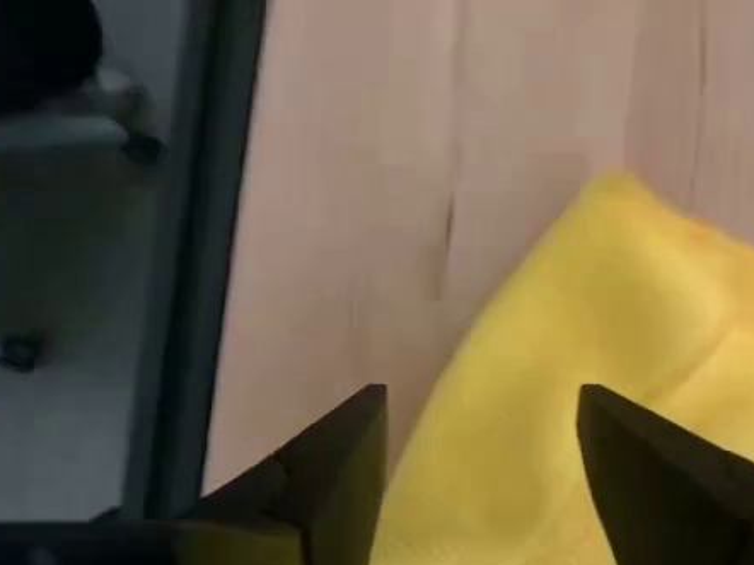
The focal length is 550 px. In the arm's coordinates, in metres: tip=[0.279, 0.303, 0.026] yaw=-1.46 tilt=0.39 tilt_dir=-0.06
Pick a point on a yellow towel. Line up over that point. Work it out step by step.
Yellow towel: pixel (642, 308)
Going straight down, the gripper lands at: (471, 385)
Offset right in the picture ≈ 0.045 m
Offset up in the picture ≈ 0.020 m
Picture right, in the arm's axes = (cos(yaw), sin(yaw)) = (cos(-1.46), sin(-1.46)) = (0.111, -0.994)
Picture up, in the arm's axes = (-sin(yaw), cos(yaw)) = (0.994, 0.111)
Move = offset right * picture right + offset up * picture up = 0.045 * (0.111, -0.994) + 0.020 * (0.994, 0.111) = (0.025, -0.043) m
Goal = tip + move = (0.279, 0.303) + (0.025, -0.043) = (0.304, 0.260) m
Distance to move = sqrt(0.025^2 + (-0.043)^2) = 0.050 m
Lined up before the move (within 0.02 m)? 0.050 >= 0.02, so no
